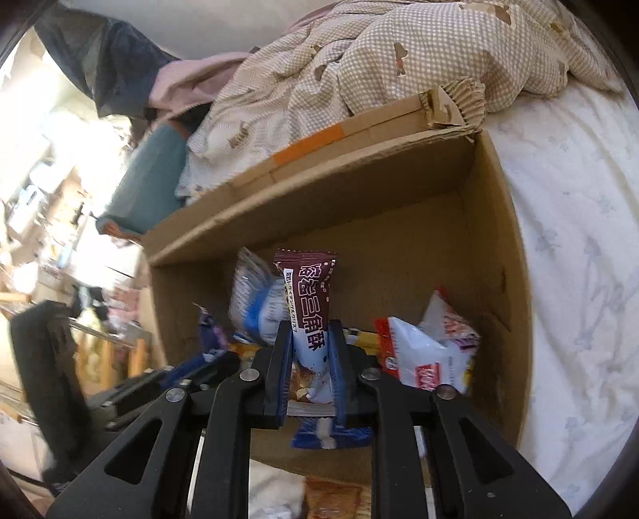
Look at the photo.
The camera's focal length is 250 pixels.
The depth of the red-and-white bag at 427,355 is 4.3 in.
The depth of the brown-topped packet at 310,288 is 4.5 in.
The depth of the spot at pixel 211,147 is 21.1 in.
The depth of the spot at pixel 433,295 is 6.9 in.
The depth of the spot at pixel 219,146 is 20.4 in.
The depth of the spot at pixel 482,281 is 5.9 in.
